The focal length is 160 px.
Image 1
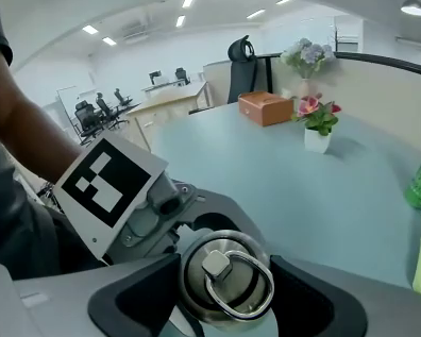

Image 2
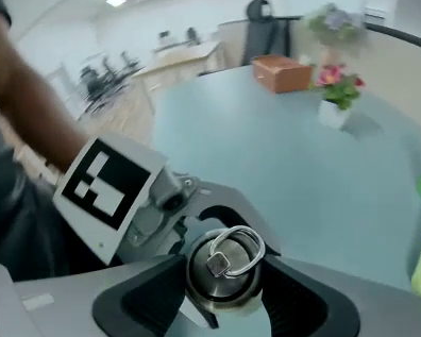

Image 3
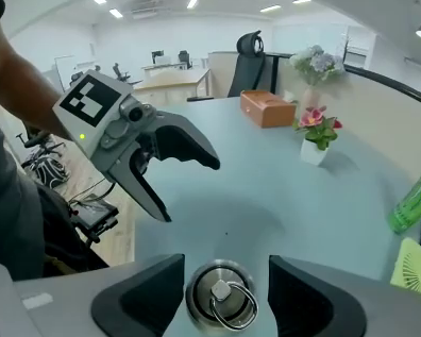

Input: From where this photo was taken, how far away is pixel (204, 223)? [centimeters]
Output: around 29.4cm
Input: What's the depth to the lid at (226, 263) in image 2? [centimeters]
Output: around 9.8cm
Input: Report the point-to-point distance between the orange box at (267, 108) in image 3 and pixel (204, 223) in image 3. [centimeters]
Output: around 46.4cm
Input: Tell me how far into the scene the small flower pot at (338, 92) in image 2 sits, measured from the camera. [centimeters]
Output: around 26.2cm
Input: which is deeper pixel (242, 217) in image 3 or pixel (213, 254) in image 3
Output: pixel (242, 217) in image 3
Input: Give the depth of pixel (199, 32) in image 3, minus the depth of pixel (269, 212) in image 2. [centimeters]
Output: 419.5cm
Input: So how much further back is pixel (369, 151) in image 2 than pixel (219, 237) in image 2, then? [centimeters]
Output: around 16.1cm
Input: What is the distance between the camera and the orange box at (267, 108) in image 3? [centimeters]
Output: around 54.4cm
